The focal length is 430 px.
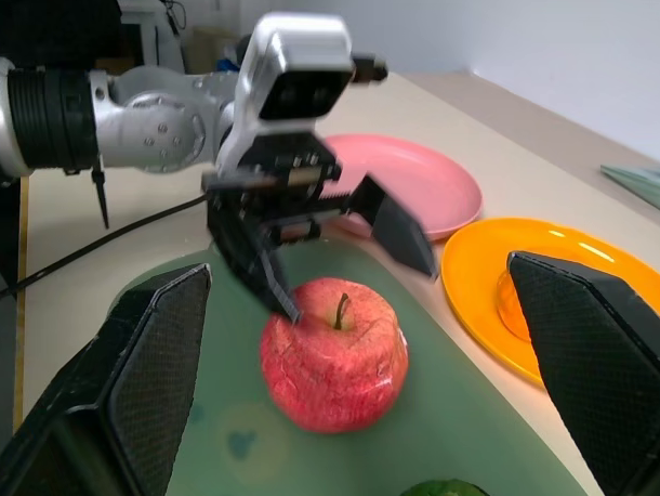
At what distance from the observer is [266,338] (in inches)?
8.54

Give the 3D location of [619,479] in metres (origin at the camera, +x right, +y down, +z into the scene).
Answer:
(0.045, 0.036, 0.067)

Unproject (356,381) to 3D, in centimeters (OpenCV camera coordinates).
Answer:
(1.2, 6.2, 19.7)

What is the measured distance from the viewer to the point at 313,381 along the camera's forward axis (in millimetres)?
196

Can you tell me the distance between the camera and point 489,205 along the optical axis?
452mm

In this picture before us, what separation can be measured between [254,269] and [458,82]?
756 mm

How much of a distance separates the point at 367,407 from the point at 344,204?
0.379 ft

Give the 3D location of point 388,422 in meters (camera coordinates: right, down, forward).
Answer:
(0.033, 0.099, 0.241)

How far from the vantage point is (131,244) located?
33.2 cm

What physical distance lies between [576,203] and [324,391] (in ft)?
1.373

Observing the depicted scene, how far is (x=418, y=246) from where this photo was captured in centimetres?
23.3

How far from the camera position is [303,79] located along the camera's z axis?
18.9 cm

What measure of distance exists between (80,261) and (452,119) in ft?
1.806

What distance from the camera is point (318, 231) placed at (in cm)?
25.4

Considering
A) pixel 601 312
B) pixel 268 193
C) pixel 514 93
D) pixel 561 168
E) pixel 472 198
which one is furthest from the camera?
pixel 514 93

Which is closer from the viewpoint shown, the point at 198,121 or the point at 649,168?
the point at 198,121

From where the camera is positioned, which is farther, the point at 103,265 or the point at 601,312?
the point at 103,265

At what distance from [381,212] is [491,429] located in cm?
14.0

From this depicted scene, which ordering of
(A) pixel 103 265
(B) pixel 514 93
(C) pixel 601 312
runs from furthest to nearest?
1. (B) pixel 514 93
2. (A) pixel 103 265
3. (C) pixel 601 312

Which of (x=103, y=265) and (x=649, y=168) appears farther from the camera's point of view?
(x=649, y=168)

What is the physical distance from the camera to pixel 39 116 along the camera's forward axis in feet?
0.728

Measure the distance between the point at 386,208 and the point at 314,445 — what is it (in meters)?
0.134

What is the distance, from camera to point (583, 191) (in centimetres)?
51.5
